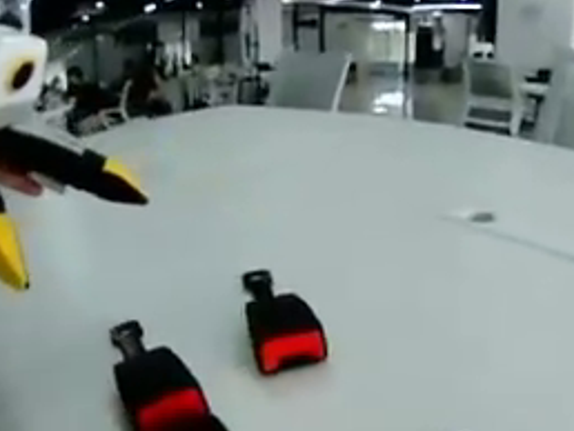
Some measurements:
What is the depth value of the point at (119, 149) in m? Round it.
1.2 m

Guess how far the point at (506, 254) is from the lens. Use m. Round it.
0.5 m

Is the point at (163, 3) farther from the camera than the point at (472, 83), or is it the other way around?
the point at (163, 3)

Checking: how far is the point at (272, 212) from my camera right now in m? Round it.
0.6 m

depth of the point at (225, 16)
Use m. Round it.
6.5 m

